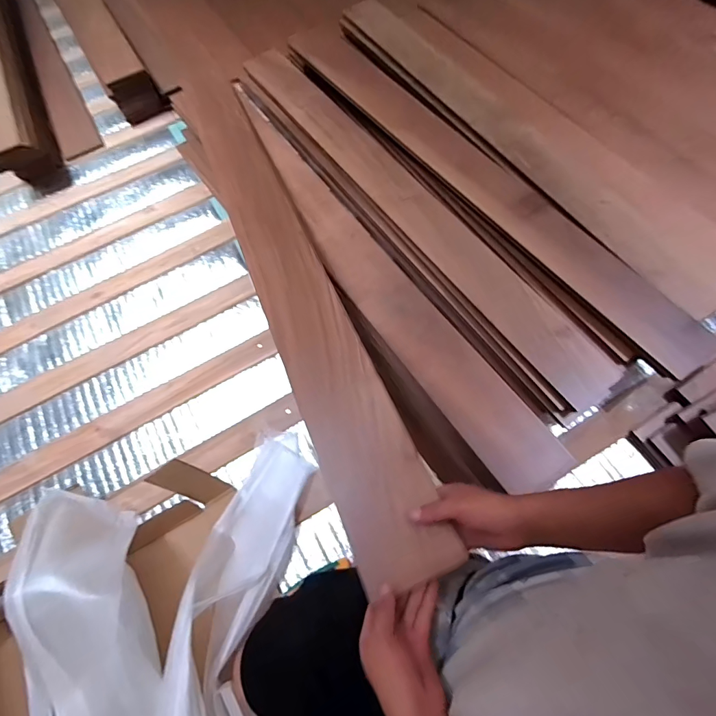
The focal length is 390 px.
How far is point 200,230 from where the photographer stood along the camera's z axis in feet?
3.86

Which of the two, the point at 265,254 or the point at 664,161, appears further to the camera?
the point at 664,161

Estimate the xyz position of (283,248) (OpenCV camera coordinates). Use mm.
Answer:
(-147, -216, 771)

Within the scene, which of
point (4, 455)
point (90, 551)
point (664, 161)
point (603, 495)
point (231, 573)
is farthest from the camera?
point (664, 161)

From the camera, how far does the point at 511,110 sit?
1134 mm

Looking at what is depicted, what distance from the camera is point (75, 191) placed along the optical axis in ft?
4.08

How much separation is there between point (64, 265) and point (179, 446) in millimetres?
677

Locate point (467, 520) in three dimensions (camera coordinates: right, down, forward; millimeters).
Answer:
(137, 204, 489)

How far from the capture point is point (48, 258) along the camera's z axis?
115.5 cm

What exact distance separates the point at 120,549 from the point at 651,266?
1247mm

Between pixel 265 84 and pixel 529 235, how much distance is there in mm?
975

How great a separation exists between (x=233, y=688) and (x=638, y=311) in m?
1.01

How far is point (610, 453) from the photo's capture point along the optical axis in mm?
886

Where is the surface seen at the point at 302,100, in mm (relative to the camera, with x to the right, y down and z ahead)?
(-175, -805, 1219)

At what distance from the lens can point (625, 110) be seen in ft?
3.82

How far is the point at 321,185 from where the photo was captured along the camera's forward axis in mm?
1012

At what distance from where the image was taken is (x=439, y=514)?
1.638ft

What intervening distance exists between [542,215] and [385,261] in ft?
1.24

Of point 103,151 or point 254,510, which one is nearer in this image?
point 254,510

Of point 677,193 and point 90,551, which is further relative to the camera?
point 677,193

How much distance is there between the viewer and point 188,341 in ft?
3.43

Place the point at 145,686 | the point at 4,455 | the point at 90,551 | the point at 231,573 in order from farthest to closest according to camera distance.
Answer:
the point at 4,455
the point at 231,573
the point at 90,551
the point at 145,686

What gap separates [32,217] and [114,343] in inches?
21.73
